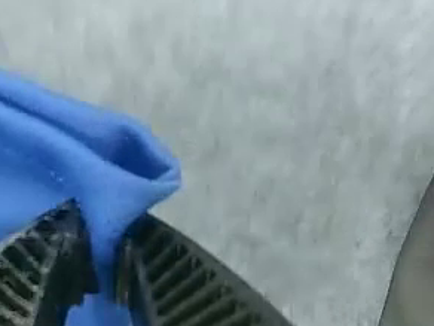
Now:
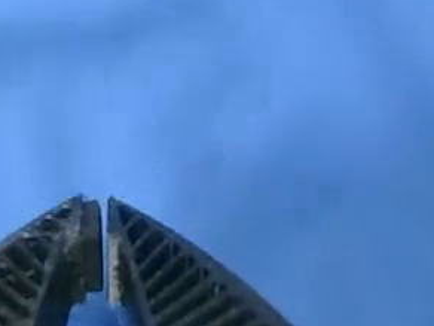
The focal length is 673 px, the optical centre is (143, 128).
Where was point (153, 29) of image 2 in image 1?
hidden
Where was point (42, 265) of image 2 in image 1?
on the gripper
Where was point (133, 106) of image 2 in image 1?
out of view
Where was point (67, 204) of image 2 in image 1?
on the gripper
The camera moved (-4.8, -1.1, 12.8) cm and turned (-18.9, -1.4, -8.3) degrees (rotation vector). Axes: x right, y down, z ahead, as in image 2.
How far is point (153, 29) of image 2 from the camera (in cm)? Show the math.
In image 1: hidden, so can't triangulate
Depth ~ 14.9 cm
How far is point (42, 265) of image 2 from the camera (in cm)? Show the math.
In image 1: it moves with the camera, so can't triangulate
Depth ~ 11.3 cm
